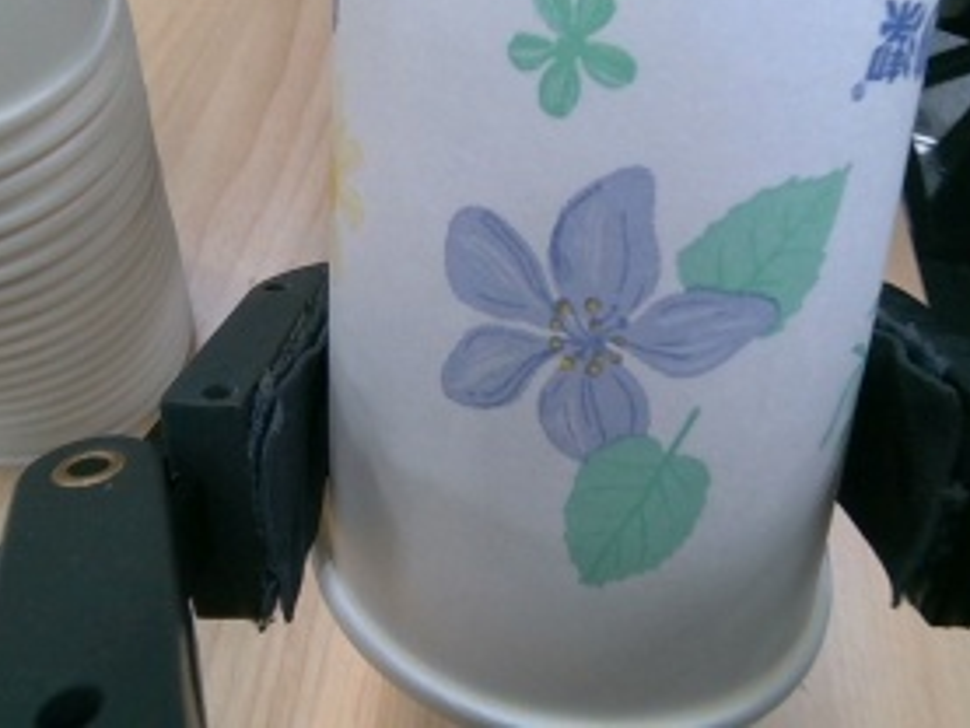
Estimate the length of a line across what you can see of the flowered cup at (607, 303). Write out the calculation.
Physical span ≈ 5.1 cm
Endpoints: (334, 296), (869, 310)
Span in the image = √((869 − 334)² + (310 − 296)²) = 535 px
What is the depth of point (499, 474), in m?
0.069
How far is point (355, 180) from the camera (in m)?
0.070
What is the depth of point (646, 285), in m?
0.063
